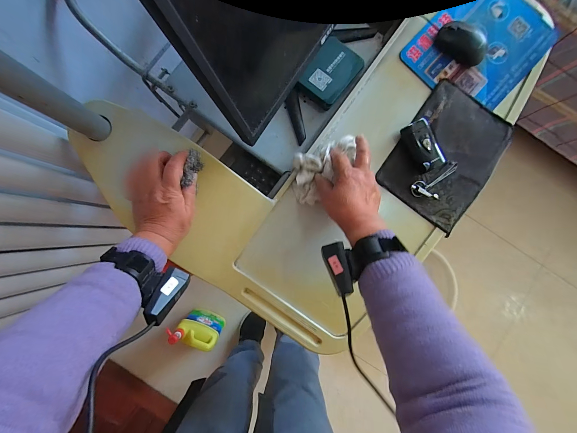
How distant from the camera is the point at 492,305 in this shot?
114.5cm

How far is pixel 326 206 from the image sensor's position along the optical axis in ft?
1.306

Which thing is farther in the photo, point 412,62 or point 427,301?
point 412,62

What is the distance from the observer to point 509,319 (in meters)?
1.149

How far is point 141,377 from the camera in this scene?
40.06 inches

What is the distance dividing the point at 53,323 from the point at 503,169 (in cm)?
160.5

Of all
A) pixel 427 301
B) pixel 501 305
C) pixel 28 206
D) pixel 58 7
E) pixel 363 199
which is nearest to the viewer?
pixel 427 301

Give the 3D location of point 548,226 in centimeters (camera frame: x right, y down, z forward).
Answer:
(129.7, 5.1, 128.6)

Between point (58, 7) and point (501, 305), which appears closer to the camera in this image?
point (58, 7)

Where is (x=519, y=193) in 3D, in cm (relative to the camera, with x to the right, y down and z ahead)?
(110.4, -10.9, 123.3)

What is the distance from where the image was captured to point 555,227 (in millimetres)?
1277

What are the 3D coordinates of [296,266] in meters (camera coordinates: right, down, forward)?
(0.014, 0.091, 0.468)

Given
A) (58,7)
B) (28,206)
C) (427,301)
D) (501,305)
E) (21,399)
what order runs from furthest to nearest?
(501,305), (28,206), (58,7), (427,301), (21,399)

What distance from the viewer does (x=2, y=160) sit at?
407 millimetres

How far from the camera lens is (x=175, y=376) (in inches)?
40.55

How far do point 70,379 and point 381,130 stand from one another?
0.538 metres

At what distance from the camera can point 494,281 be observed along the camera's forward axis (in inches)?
44.95

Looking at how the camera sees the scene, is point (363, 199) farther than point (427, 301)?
Yes

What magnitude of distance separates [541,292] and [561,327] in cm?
16.7

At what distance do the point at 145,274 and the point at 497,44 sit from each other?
2.388ft

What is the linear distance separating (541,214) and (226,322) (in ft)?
5.151

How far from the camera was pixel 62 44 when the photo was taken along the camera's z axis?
455 mm
